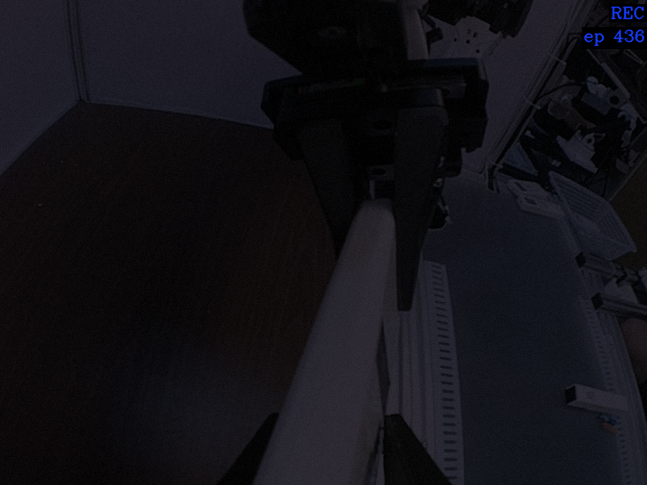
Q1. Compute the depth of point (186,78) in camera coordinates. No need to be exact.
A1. approximately 0.63 meters

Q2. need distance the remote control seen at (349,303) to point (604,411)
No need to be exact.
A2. approximately 0.60 meters

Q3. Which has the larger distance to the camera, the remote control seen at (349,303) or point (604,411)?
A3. point (604,411)

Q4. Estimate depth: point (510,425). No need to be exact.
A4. approximately 0.37 meters

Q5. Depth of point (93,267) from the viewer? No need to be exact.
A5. approximately 0.38 meters

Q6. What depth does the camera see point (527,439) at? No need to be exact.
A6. approximately 0.36 meters

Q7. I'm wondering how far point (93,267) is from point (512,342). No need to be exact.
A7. approximately 0.61 meters

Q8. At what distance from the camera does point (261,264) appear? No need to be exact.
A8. approximately 0.45 meters

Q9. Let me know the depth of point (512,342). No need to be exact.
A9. approximately 0.46 meters

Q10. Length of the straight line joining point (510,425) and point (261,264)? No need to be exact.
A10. approximately 0.40 meters

